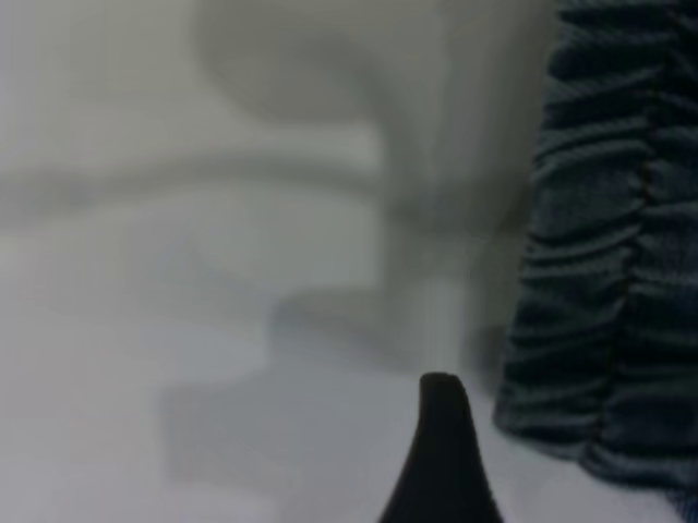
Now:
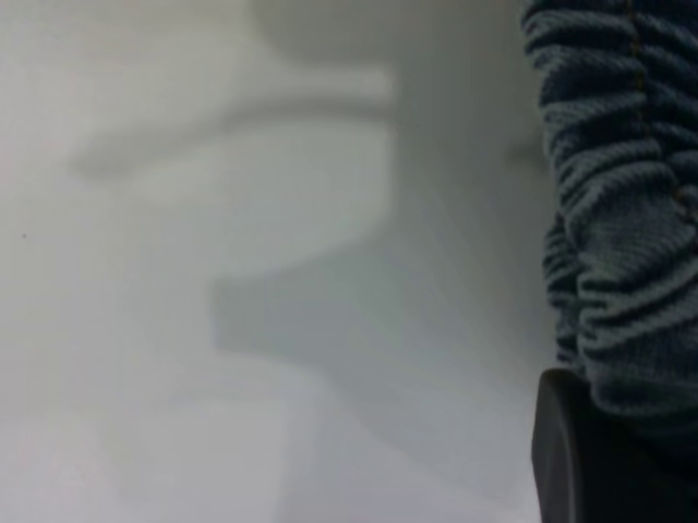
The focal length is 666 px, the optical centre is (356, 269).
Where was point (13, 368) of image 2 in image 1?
out of view
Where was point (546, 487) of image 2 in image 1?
on the gripper
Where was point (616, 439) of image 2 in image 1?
on the gripper
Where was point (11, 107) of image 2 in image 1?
out of view
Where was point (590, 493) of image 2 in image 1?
on the gripper
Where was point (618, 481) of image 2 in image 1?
on the gripper
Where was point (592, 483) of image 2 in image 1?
on the gripper
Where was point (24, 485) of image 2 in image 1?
out of view
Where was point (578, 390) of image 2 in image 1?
on the gripper
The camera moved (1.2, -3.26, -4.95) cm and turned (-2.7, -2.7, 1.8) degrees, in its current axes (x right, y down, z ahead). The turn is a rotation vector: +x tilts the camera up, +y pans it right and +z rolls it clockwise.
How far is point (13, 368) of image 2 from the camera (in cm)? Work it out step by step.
Match in image 1: out of view, so can't triangulate
Estimated depth ≈ 16.9 cm
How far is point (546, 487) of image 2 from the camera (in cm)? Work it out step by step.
Match in image 1: it moves with the camera, so can't triangulate
Estimated depth ≈ 12.0 cm
